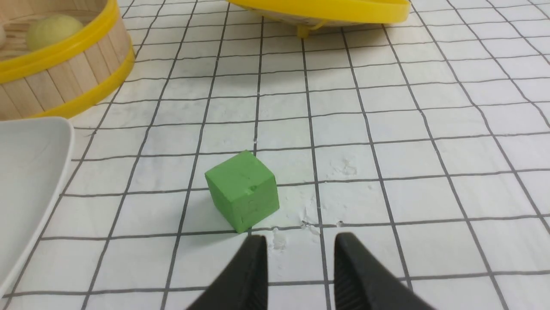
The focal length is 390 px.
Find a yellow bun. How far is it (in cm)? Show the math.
Pixel: (54, 28)
Opposite edges: (26, 39), (78, 20)
Apparent span = √((78 - 26)² + (39 - 20)²) = 55 px
True span ≈ 5.7 cm
Distance = focal length × true span / apparent span = 390 × 5.7 / 55 = 40.4 cm
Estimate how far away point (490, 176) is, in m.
0.282
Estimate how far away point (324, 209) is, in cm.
27.0
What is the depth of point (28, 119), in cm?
32.7
